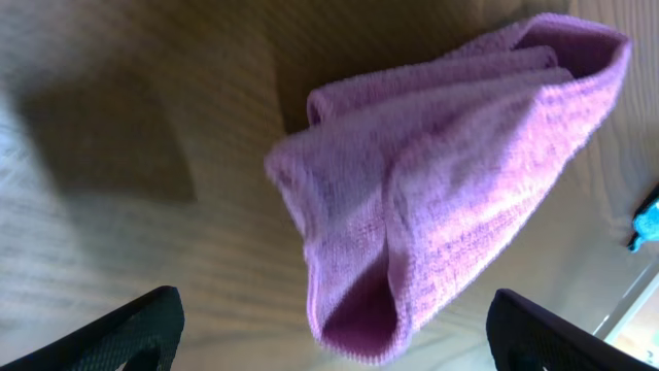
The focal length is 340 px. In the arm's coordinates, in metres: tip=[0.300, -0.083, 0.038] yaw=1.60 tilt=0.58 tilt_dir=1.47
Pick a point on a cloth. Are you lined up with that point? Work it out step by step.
Cloth: at (415, 175)
Spot straight below the gripper: (306, 275)
Gap right in the picture ≈ 0.031 m
Gap up in the picture ≈ 0.032 m
Picture right, in the arm's axes = (cos(yaw), sin(yaw)) = (cos(1.60), sin(1.60)) = (-0.029, 1.000)
Picture up, in the arm's axes = (-sin(yaw), cos(yaw)) = (-1.000, -0.029)
Move = gap right · picture right + gap up · picture up = 0.031 · (-0.029, 1.000) + 0.032 · (-1.000, -0.029) = (-0.033, 0.030) m
Target = tip + move = (0.300, -0.083) + (-0.033, 0.030) = (0.267, -0.053) m
Length of the move = √((-0.033)² + 0.030²) = 0.045 m
Lined up (within 0.02 m)? 0.045 ≥ 0.02, so no
